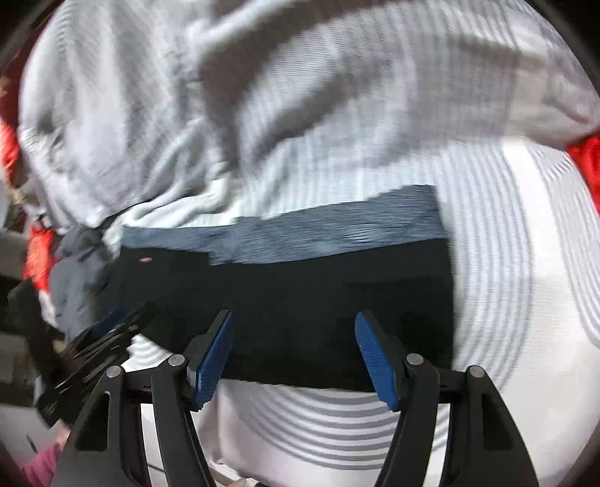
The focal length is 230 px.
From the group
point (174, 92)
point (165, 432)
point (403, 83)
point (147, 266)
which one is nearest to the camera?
point (165, 432)

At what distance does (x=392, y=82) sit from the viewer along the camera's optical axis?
158 millimetres

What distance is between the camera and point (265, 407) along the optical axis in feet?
0.732

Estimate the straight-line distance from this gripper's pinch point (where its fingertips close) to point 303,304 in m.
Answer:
0.092

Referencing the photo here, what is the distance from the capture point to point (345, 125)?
8.05 inches

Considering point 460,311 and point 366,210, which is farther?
point 366,210

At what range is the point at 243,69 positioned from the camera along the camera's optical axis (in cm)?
17.9

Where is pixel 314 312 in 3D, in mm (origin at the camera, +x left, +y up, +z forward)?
(-17, -56, 213)

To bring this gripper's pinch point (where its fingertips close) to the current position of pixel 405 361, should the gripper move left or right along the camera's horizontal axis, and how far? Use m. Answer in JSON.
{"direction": "right", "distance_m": 0.039}

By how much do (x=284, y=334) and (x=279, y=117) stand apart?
22.5 centimetres

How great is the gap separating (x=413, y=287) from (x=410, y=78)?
0.195 m

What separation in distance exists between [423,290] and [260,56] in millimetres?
269

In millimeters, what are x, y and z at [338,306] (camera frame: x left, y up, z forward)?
(-39, -48, 205)

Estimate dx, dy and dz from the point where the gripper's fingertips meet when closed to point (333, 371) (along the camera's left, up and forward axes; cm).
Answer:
(-3.3, -7.3, 6.4)

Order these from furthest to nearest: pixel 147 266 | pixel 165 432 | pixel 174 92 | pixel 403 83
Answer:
1. pixel 147 266
2. pixel 174 92
3. pixel 403 83
4. pixel 165 432

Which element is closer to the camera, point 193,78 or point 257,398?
point 193,78

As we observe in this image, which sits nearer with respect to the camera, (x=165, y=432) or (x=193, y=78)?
(x=165, y=432)

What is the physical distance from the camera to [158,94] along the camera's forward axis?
0.708 ft

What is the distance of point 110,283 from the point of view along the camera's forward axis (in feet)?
1.257

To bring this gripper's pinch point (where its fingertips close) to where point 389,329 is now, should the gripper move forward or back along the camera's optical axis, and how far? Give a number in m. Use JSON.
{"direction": "forward", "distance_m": 0.049}

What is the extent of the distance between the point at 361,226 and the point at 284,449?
267mm

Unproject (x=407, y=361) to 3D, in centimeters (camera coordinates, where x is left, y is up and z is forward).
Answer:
(-4.0, -3.9, 7.1)

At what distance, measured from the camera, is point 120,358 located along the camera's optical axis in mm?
141

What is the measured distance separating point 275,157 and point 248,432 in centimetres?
34.1

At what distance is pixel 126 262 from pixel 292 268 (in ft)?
1.159

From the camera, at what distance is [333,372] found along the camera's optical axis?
0.635ft

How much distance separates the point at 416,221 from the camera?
19.4cm
